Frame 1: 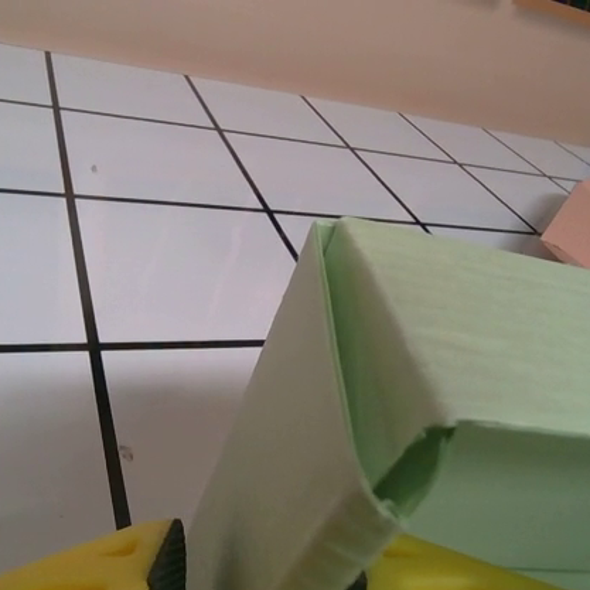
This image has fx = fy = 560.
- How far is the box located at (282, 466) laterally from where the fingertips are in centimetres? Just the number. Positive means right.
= 0.3
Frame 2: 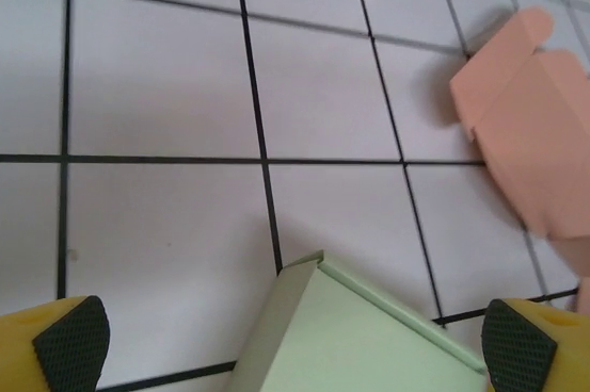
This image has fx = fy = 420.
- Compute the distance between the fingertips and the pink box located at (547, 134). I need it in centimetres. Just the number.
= 34.6
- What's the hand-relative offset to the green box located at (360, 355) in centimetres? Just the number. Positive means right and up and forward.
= [2.9, -7.9, 5.4]
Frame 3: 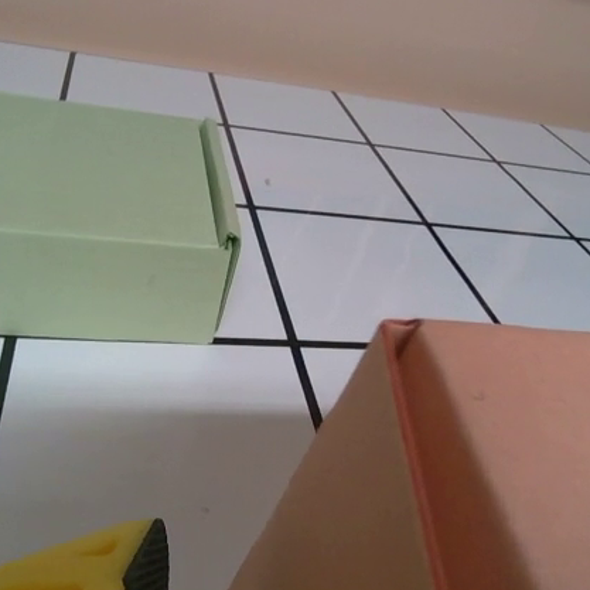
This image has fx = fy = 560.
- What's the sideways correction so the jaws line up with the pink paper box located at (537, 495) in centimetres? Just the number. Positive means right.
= 2.6
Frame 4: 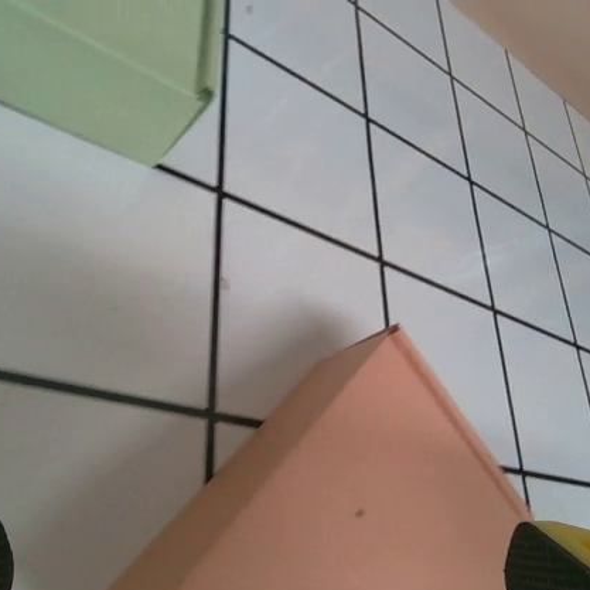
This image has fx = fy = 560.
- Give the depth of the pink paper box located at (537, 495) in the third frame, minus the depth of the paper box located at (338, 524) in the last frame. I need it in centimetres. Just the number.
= -11.6
